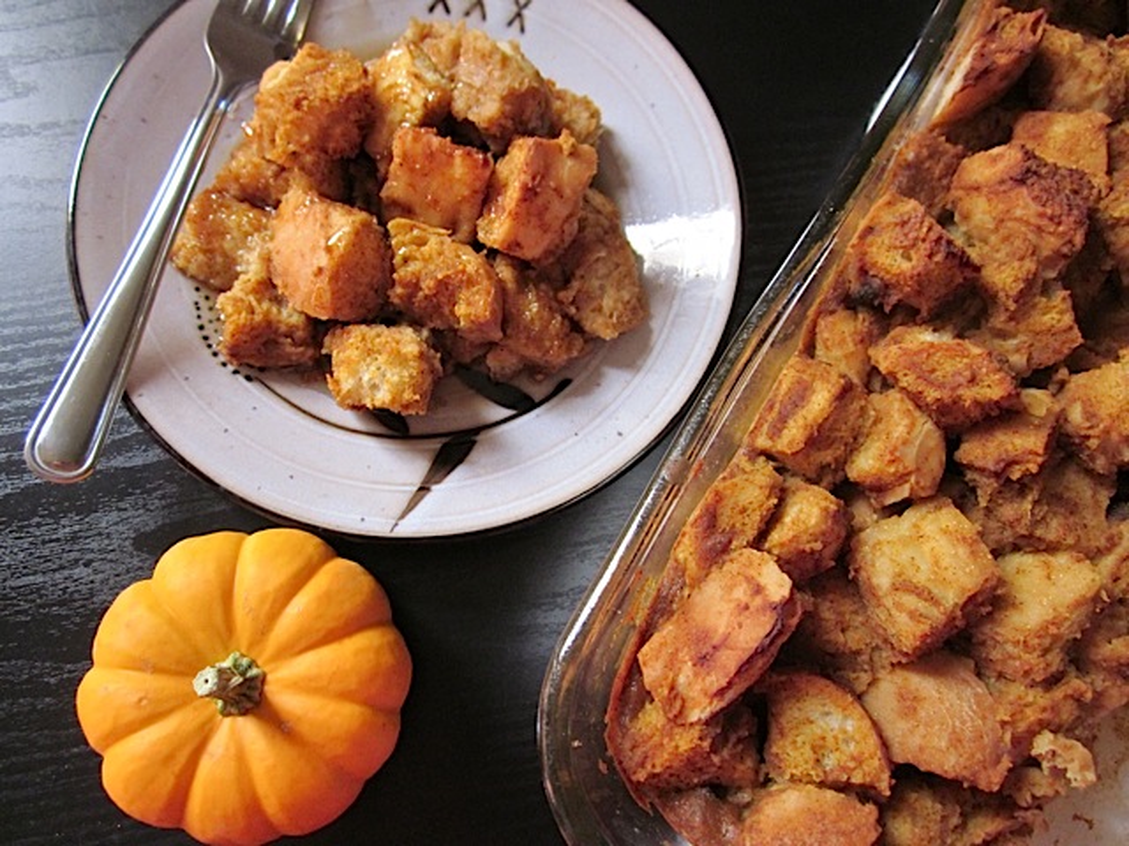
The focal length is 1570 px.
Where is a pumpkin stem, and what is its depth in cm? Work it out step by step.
Location: (231, 684)
Endpoints: (193, 686), (261, 682)
Apparent size = √((261 - 193)² + (686 - 682)²) = 68 px
True size ≈ 1.9 cm
Distance from the camera = focal length · true size / apparent size = 1570 · 1.9 / 68 = 43.9 cm
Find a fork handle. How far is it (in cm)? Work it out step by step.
Location: (119, 319)
Endpoints: (48, 478), (221, 76)
Apparent size = √((221 - 48)² + (478 - 76)²) = 438 px
True size ≈ 12.2 cm
Distance from the camera = focal length · true size / apparent size = 1570 · 12.2 / 438 = 43.7 cm
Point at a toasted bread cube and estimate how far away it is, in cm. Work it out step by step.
Location: (720, 637)
Endpoints: (662, 707), (778, 568)
Apparent size = √((778 - 662)² + (707 - 568)²) = 181 px
True size ≈ 4.2 cm
Distance from the camera = focal length · true size / apparent size = 1570 · 4.2 / 181 = 36.4 cm
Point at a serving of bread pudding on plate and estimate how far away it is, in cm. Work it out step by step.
Location: (411, 222)
Endpoints: (179, 233), (616, 215)
Apparent size = √((616 - 179)² + (233 - 215)²) = 437 px
True size ≈ 12.7 cm
Distance from the camera = focal length · true size / apparent size = 1570 · 12.7 / 437 = 45.6 cm
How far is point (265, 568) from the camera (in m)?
0.440
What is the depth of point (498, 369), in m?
0.464
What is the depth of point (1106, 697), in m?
0.379
